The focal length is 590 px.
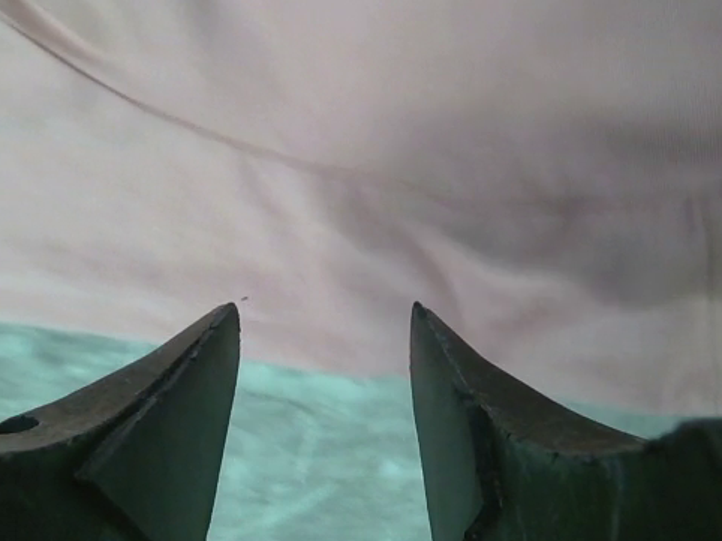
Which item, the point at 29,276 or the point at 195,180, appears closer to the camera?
the point at 195,180

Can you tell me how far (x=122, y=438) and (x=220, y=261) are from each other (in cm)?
13.2

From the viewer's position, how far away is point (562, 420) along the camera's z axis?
79mm

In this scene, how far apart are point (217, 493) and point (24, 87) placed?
0.602ft

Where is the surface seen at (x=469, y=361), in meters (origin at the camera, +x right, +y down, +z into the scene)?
(0.019, 0.016, 0.104)

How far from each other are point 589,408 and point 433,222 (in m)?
0.09

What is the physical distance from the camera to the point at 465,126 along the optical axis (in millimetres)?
168

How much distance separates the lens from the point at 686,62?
152 millimetres

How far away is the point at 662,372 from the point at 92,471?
0.19 m

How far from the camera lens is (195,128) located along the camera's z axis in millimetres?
178

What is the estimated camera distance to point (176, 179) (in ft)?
0.62

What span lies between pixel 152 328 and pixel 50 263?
44 mm

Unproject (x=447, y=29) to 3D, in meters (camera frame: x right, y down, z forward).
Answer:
(0.023, -0.065, 0.156)

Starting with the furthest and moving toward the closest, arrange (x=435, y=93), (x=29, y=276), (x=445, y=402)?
(x=29, y=276)
(x=435, y=93)
(x=445, y=402)

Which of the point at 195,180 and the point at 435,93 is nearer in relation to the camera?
the point at 435,93

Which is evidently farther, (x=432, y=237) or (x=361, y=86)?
(x=432, y=237)

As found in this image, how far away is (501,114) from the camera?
0.542ft

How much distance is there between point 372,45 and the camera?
6.31 inches

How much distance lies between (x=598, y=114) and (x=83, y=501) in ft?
0.50

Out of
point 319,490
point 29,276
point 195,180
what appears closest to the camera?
point 195,180

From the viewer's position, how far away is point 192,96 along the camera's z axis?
173 millimetres

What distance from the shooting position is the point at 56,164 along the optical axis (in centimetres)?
19.1

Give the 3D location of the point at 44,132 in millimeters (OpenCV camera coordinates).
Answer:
(-103, -45, 186)
